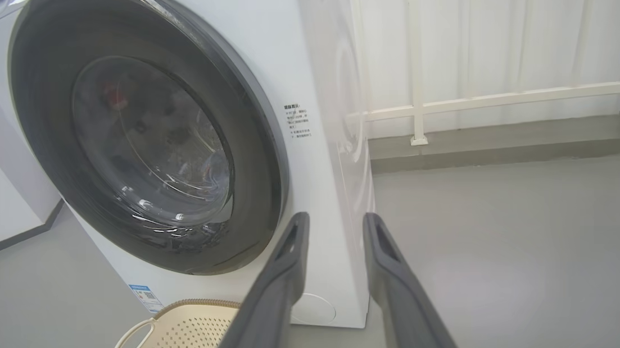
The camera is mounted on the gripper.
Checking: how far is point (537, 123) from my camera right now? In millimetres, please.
1014

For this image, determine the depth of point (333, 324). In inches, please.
21.3

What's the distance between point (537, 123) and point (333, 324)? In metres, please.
1.103

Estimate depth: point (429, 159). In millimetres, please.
1028

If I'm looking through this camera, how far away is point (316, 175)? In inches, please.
15.5

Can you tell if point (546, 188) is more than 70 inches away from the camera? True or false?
False.

